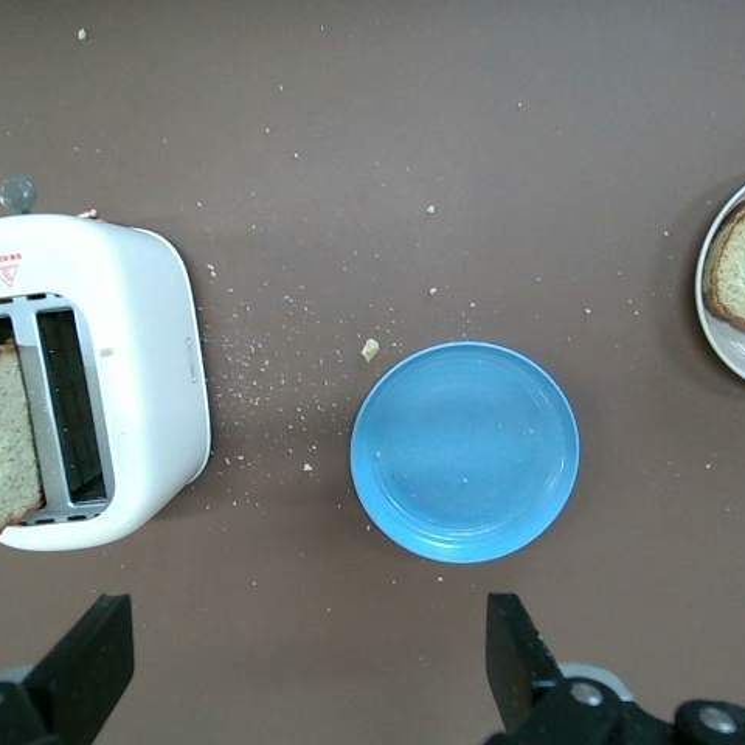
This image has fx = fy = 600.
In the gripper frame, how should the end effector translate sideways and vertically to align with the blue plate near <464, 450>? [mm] right by 113 mm, then down by 36 mm
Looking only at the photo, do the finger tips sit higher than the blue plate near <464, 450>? nope
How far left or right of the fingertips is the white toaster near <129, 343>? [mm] left by 131 mm
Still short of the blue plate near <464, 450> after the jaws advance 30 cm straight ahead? yep
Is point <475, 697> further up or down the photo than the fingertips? down
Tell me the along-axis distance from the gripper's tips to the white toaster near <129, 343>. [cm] 22.7 cm
